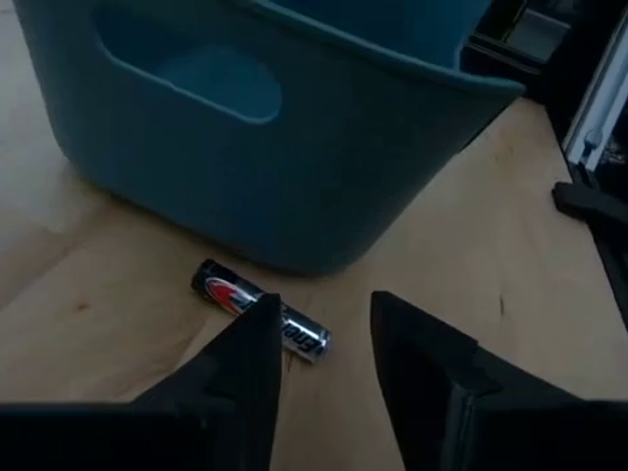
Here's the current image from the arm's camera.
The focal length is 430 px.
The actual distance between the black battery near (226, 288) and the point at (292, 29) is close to 6.9 centimeters.
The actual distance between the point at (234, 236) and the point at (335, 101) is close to 5.7 centimeters.
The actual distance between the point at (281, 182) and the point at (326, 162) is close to 1.5 centimeters.
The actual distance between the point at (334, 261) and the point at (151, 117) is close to 7.0 centimeters.
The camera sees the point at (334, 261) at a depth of 13.7 centimeters.
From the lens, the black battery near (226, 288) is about 11.9 centimeters away.
